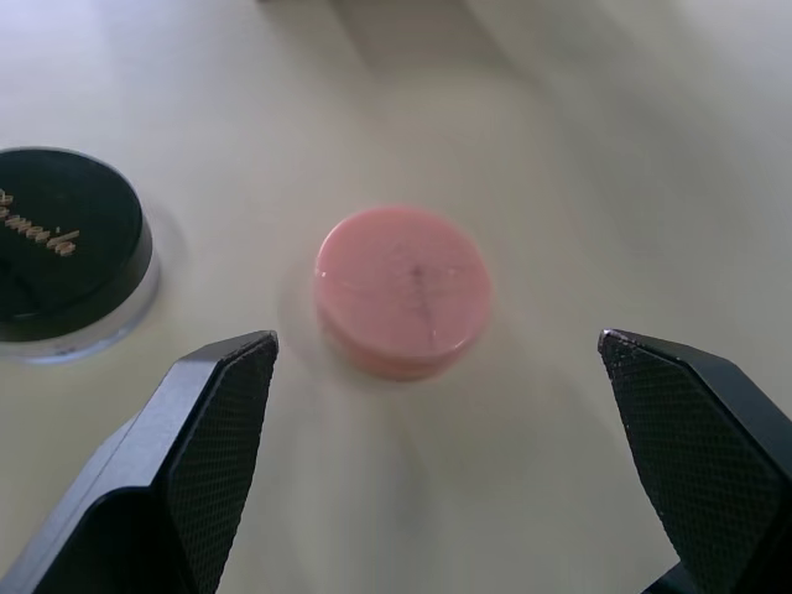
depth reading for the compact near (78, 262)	12.1 cm
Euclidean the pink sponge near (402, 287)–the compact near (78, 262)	8.5 cm
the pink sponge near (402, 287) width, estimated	5.3 cm
